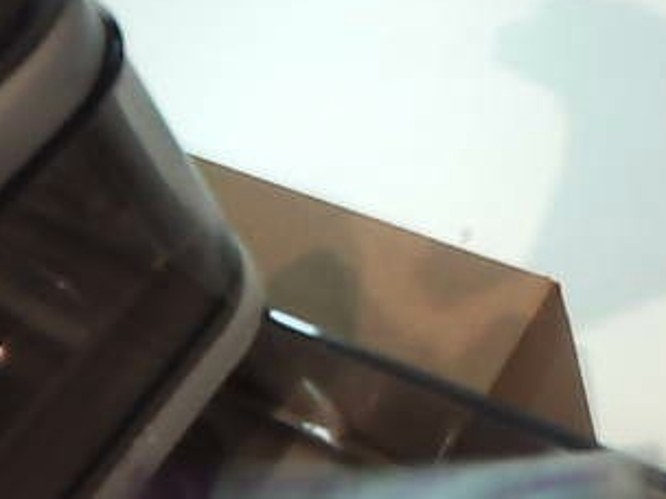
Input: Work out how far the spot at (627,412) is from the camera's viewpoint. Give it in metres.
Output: The spot at (627,412) sits about 0.268 m away.
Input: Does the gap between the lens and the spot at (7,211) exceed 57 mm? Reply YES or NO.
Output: YES
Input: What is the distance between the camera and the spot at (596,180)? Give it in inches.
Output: Looks like 12.6 in.
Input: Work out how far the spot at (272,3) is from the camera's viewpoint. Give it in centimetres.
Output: Looks like 43.0 cm.
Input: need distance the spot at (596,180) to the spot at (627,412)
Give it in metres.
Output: roughly 0.086 m
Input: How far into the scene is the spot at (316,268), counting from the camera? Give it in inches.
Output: I'd say 8.5 in.
